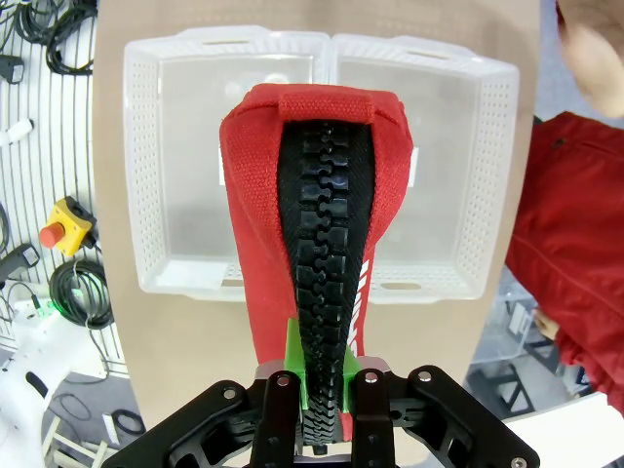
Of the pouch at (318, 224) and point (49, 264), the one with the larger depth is point (49, 264).
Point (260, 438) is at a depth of 7.7 centimetres.
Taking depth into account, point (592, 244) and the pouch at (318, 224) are 49.3 centimetres apart.
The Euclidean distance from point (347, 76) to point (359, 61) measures 2.3 centimetres.
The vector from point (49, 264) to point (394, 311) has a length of 67.2 centimetres.
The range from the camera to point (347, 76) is 38.2 centimetres.
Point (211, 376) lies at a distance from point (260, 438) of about 51.3 centimetres.
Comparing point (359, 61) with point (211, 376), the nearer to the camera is point (359, 61).
